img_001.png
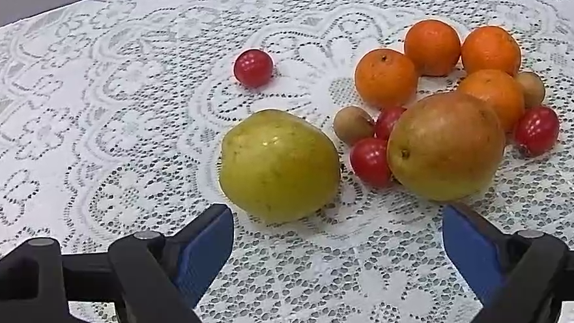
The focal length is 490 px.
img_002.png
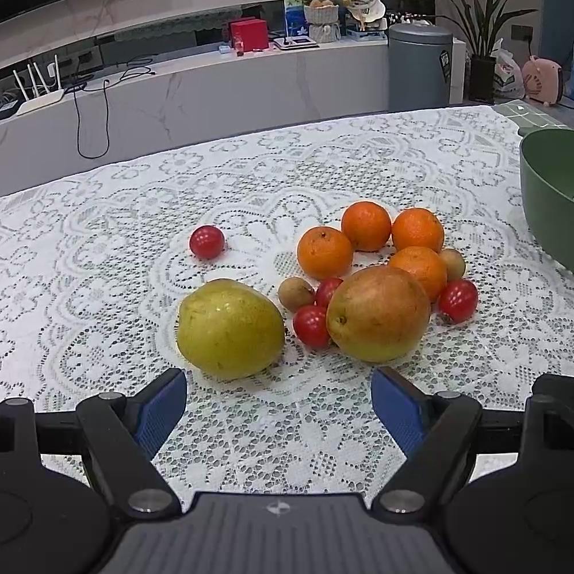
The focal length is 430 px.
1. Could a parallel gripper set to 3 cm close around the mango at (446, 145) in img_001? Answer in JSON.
{"answer": false}
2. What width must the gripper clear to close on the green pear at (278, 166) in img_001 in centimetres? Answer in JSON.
{"answer_cm": 6.7}
